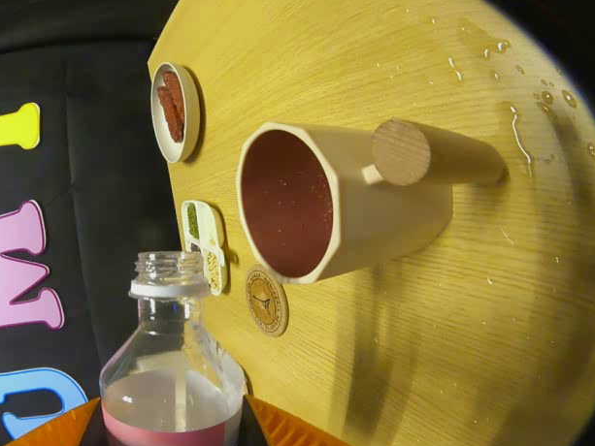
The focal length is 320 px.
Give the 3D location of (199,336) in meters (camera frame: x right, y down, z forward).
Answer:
(-0.035, 0.049, 0.108)

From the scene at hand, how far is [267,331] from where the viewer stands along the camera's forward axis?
0.401 meters

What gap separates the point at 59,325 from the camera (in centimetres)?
53.5

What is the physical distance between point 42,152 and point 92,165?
0.139 m

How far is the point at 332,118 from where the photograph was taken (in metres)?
0.291

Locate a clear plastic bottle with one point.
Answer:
(173, 398)

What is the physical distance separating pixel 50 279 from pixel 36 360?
240mm

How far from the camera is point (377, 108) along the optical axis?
0.817 feet

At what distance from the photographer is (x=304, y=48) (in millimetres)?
293

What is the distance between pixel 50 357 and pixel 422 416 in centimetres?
76.5

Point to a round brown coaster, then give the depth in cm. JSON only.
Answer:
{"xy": [267, 302], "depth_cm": 39.7}

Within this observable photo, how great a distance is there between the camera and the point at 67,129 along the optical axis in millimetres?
611

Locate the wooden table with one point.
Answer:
[469,321]

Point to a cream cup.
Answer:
(334, 205)

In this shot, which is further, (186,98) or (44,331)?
(44,331)

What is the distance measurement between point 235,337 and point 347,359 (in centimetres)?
24.6

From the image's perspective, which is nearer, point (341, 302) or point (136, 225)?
point (341, 302)

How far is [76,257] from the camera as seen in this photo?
1.916 ft

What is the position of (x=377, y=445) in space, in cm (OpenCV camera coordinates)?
(11.1, 24.4, 24.7)

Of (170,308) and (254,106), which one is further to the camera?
(254,106)

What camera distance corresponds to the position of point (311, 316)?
13.37 inches
